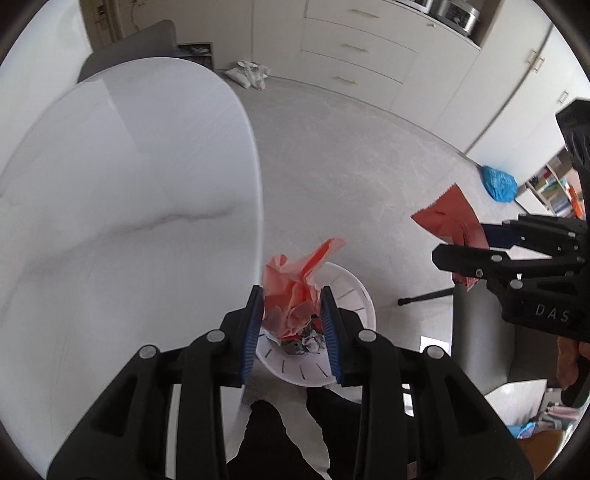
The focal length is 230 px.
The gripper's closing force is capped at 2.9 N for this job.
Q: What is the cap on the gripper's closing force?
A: 2.9 N
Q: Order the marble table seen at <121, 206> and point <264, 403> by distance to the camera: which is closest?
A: marble table seen at <121, 206>
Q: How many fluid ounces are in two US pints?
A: Two US pints equal 32 US fluid ounces.
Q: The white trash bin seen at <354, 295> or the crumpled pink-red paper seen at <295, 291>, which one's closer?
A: crumpled pink-red paper
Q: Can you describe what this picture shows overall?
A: A wide-angle view looks down past black gripper jaws at a white bin holding crumpled reddish material, beside a pale marble-look table, with a second black gripper holding a red piece on the right and white cabinets behind.
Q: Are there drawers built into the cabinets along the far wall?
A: Yes, the cabinets along the far wall include drawers.
